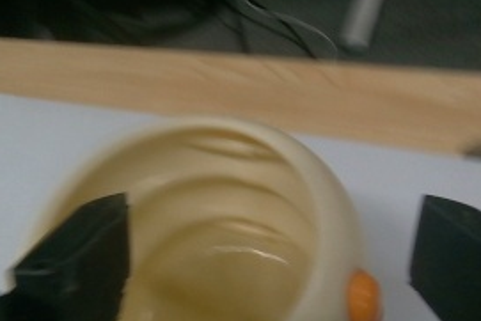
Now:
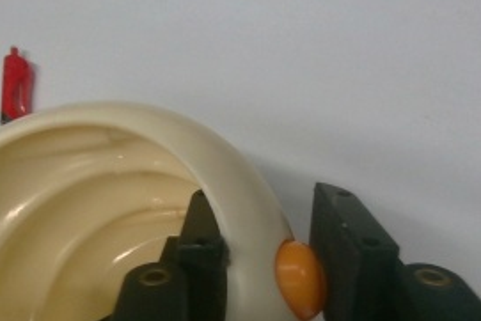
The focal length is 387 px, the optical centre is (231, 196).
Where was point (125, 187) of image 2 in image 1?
moved
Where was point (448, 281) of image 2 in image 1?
on the gripper
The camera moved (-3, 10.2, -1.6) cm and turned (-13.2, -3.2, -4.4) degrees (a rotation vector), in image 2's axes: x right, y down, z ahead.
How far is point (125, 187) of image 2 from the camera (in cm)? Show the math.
Same point in image 1: it moved, so can't triangulate
Depth: about 11.5 cm
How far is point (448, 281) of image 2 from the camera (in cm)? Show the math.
Same point in image 1: it moves with the camera, so can't triangulate
Depth: about 6.8 cm
